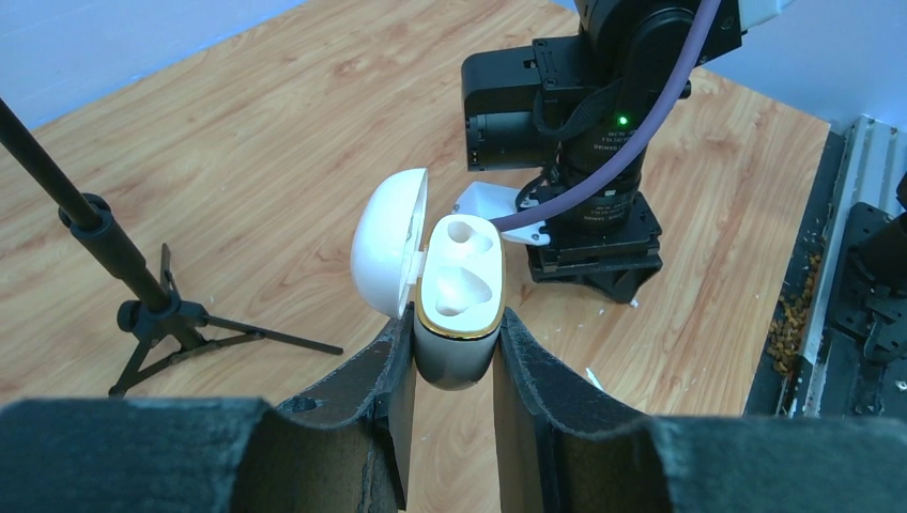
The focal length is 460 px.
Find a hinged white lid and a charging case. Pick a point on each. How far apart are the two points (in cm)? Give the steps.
Hinged white lid: pixel (385, 255), depth ≈ 10.5 cm
Charging case: pixel (451, 269), depth ≈ 12.5 cm
Gap across the image ≈ 1.5 cm
Depth gap = 12.5 - 10.5 = 2.0 cm
Distance = sqrt(gap across the image^2 + depth gap^2) = sqrt(1.5^2 + 2.0^2) = 2.5 cm
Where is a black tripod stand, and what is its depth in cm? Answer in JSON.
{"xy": [158, 315], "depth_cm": 29.5}
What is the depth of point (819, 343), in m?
0.424
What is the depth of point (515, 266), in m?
0.436
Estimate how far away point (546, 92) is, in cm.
25.2
